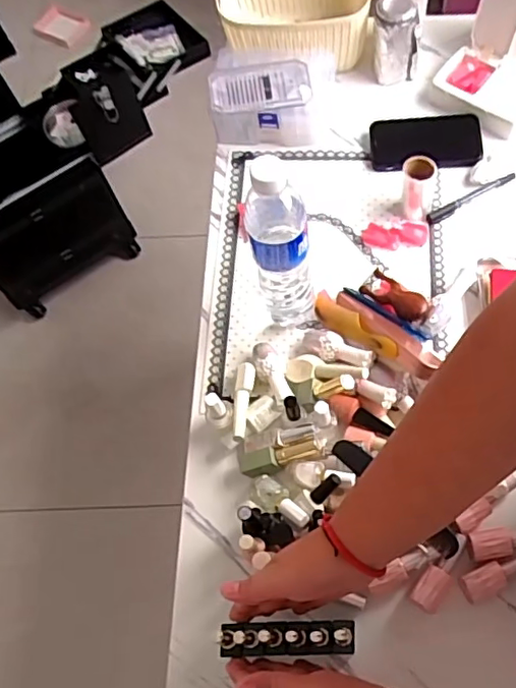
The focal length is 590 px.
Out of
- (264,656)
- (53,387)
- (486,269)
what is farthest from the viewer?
(53,387)

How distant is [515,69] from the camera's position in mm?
870

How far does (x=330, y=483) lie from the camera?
588 mm

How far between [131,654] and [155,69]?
132.5cm

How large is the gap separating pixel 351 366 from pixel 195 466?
0.207 meters

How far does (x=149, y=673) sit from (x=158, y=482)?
1.432 feet

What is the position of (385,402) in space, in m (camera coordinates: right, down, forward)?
(0.141, 0.067, 0.624)

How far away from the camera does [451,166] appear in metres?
0.827

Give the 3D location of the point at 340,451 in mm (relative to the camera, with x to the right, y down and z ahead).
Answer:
(90, 117, 608)

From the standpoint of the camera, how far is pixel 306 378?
662 mm

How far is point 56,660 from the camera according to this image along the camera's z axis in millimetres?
1219

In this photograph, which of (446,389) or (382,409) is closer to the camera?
(446,389)

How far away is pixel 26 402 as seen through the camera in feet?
5.335

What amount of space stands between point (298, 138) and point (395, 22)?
0.633 feet

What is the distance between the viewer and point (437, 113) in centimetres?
86.0

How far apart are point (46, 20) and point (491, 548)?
2386 millimetres

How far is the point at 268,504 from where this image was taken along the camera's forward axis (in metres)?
0.606

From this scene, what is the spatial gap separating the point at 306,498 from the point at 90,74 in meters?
1.306

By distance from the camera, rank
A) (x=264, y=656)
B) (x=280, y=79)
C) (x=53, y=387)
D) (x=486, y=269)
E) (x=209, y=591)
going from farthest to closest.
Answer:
1. (x=53, y=387)
2. (x=280, y=79)
3. (x=486, y=269)
4. (x=209, y=591)
5. (x=264, y=656)

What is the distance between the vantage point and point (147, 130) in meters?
1.538

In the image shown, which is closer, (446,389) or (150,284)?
(446,389)

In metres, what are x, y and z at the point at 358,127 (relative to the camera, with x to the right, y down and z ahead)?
(0.151, -0.295, 0.882)

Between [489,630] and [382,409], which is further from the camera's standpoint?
[382,409]
